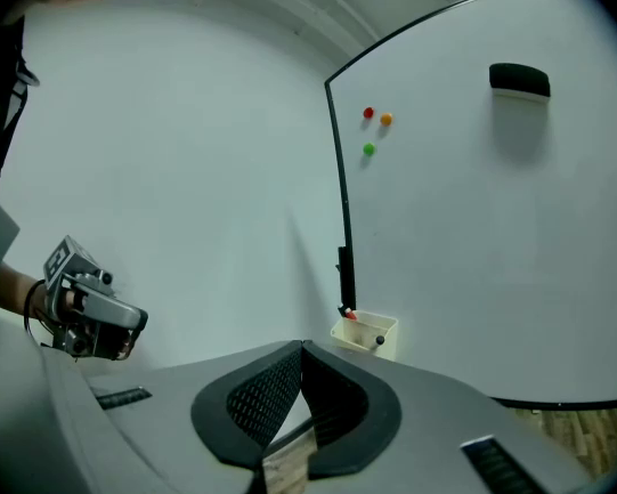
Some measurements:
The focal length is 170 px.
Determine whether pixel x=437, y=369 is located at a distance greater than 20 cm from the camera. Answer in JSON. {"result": true}
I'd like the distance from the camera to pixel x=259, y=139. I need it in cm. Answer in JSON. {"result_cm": 79.0}
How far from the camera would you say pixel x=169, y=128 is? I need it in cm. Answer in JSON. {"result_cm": 51.0}
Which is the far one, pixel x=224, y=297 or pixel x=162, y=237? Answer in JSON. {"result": "pixel x=224, y=297"}
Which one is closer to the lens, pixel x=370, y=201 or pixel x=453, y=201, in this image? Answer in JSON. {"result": "pixel x=453, y=201"}
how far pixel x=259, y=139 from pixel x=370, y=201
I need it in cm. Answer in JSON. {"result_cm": 72.1}
